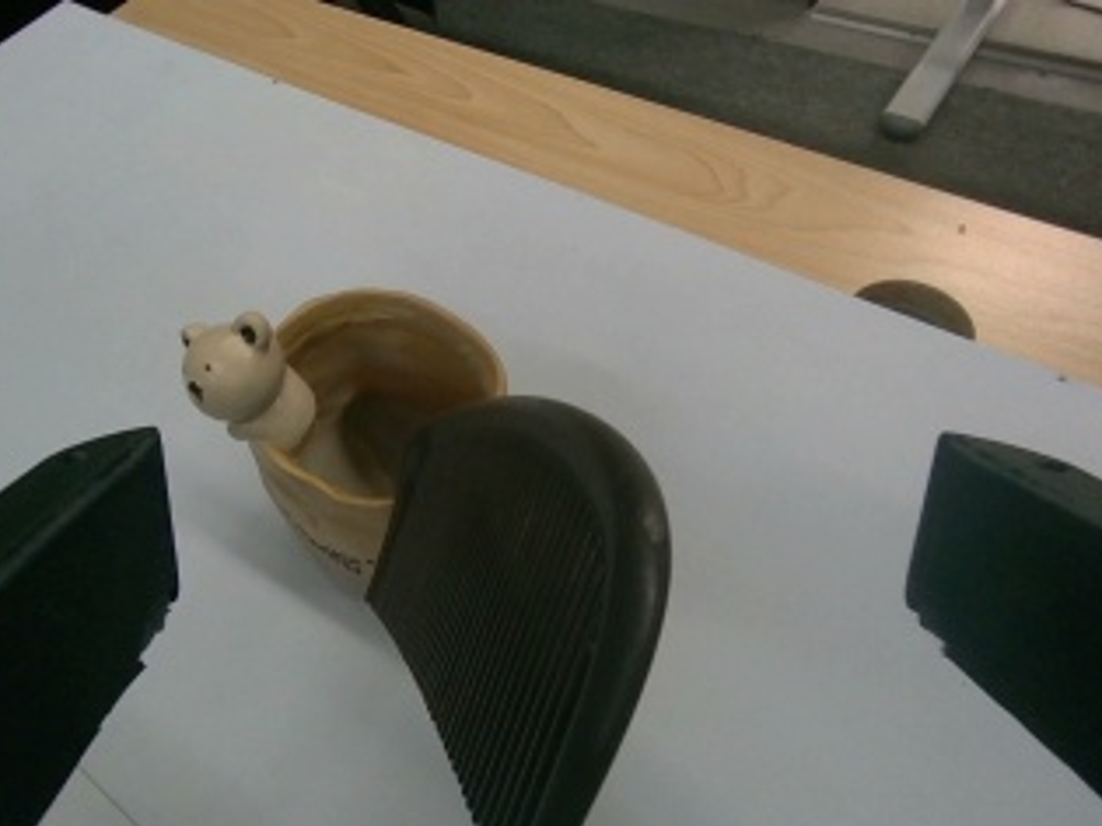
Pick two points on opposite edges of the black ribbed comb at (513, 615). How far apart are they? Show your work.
Physical span: about 5.2 cm
Edges: (464, 793), (573, 406)
Span in the image = sqrt((573 - 464)^2 + (793 - 406)^2) = 402 px
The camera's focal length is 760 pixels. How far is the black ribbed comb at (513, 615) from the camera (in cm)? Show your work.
Depth = focal length * physical span / span in the image = 760 * 5.2 / 402 = 9.8 cm
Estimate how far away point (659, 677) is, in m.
0.236
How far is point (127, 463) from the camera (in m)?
0.083
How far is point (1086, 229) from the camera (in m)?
1.169
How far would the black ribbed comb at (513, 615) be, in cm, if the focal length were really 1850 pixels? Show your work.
Depth = focal length * physical span / span in the image = 1850 * 5.2 / 402 = 23.9 cm
